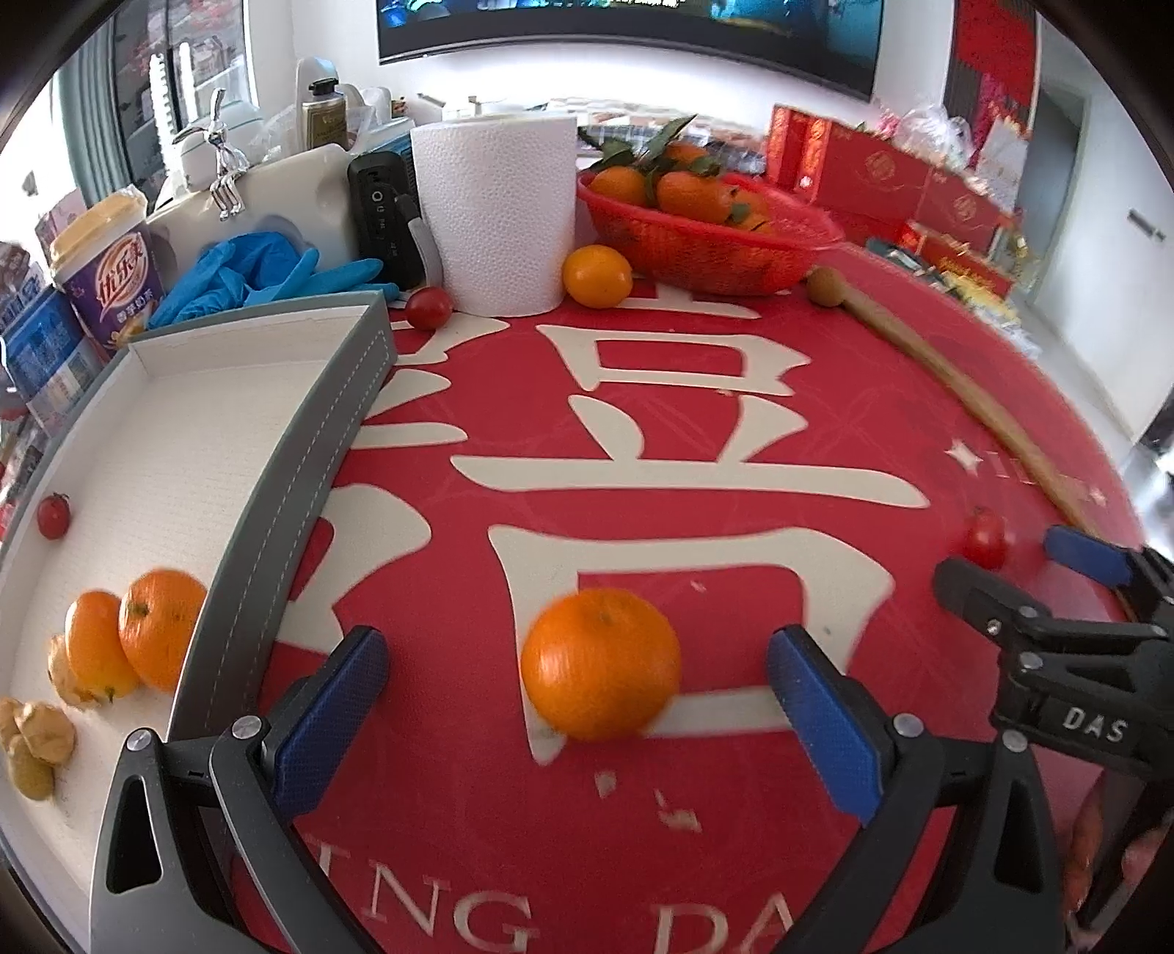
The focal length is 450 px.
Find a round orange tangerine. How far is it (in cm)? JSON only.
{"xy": [600, 663], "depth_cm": 8.3}
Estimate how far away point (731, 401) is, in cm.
17.2
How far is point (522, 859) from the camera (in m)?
0.080
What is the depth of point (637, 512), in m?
0.139
